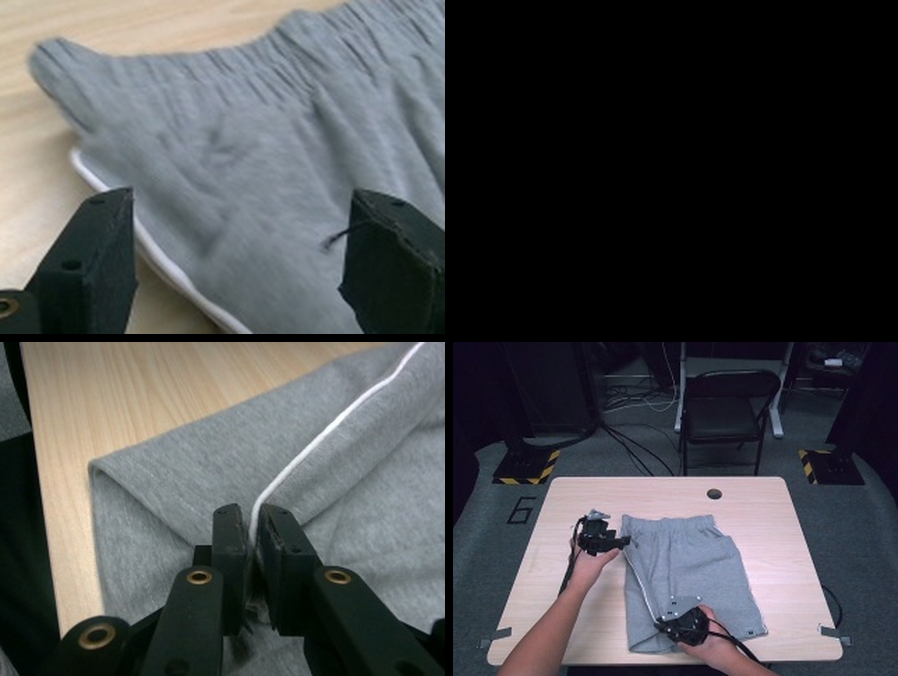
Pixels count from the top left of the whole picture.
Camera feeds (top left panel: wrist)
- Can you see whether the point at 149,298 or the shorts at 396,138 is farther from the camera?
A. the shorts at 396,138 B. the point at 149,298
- A.
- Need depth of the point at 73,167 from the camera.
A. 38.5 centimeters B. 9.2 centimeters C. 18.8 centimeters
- C.
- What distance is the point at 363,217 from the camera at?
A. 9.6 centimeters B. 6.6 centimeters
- A.
